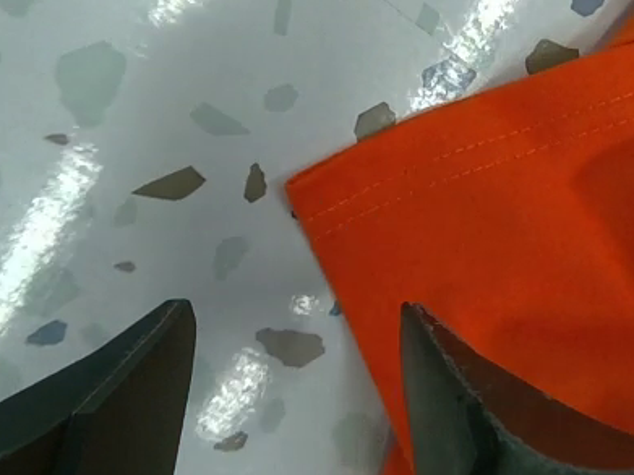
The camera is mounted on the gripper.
What depth would a depth sensor at the camera report for the point at [493, 427]? Reply in plain English.
=> Roughly 7.8 centimeters from the viewpoint.
depth check: the point at [292, 77] beyond the point at [368, 428]?
=> nope
what's the real distance the point at [111, 148] to the shirt near [579, 237]
Reply in plain English.
=> I get 12.9 centimeters.
what is distance between the point at [368, 428] and the point at [380, 415]
Reply in plain English.
=> It's about 0.5 centimeters.
the point at [190, 162] further than 8 centimeters from cam
=> yep
Who is nearer to the camera, the point at [380, 415] or the shirt near [579, 237]? Reply in plain English.
=> The shirt near [579, 237] is closest.
Please give distance of the point at [190, 162] from the point at [292, 77]. Reply in plain English.
=> Best guess: 3.6 centimeters.
Give an estimate of the distance between the point at [493, 427] and the point at [195, 401]. Reply in plain English.
=> Just about 12.7 centimeters.
